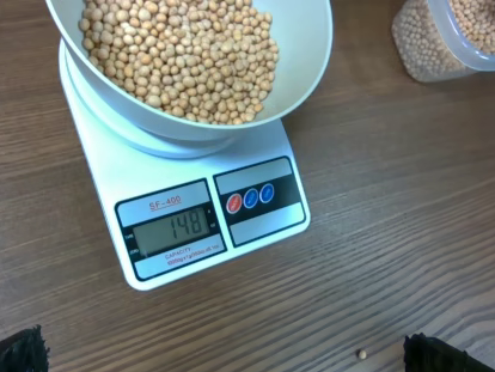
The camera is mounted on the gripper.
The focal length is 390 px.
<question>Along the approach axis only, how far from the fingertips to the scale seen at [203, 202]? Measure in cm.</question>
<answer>The approach depth from the fingertips to the scale seen at [203, 202] is about 18.4 cm.</answer>
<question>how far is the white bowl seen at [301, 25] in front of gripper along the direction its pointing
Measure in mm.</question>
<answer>In the gripper's forward direction, the gap from the tips to the white bowl seen at [301, 25] measures 221 mm.</answer>
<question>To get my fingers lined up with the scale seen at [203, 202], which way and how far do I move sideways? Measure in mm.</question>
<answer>Laterally, the scale seen at [203, 202] lies away from the gripper tips by 23 mm left.</answer>
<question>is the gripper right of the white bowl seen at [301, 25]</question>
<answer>no</answer>
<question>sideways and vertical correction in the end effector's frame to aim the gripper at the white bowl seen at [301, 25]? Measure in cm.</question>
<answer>The in-plane displacement from the gripper axis to the white bowl seen at [301, 25] amounts to 4.5 cm right and 7.3 cm up.</answer>
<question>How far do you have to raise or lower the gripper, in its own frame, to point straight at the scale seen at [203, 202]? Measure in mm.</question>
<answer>For the arm to point straight at the scale seen at [203, 202], its up/down shift in the gripper's frame is 42 mm down.</answer>
